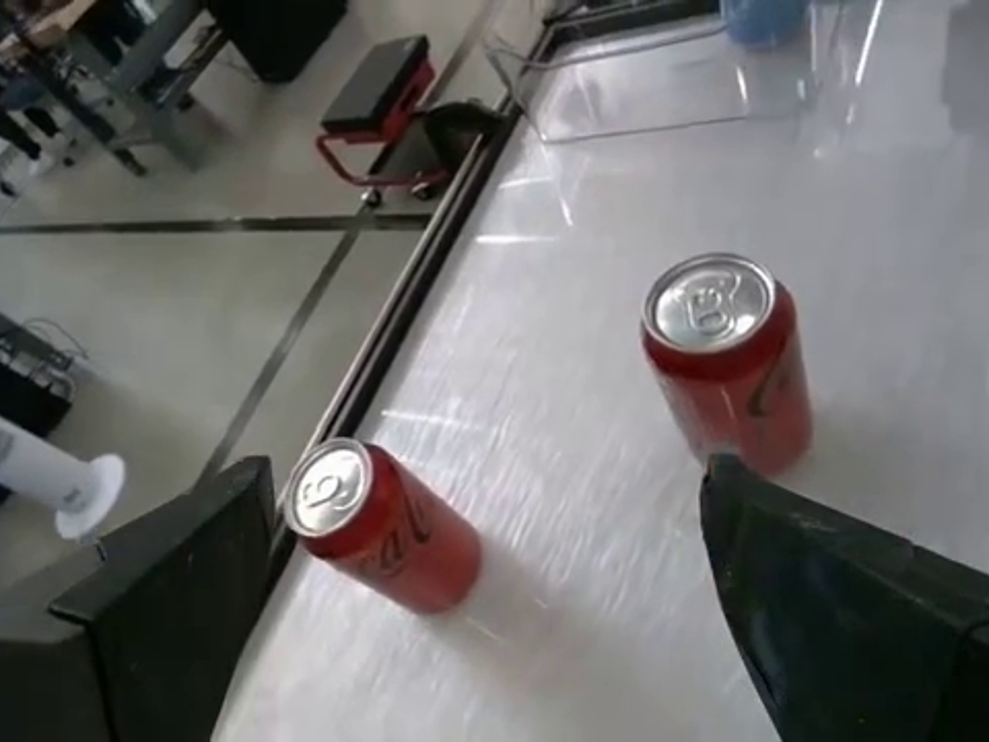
The axial distance from the jaws to the red can @ (720,308) is 184 millimetres.
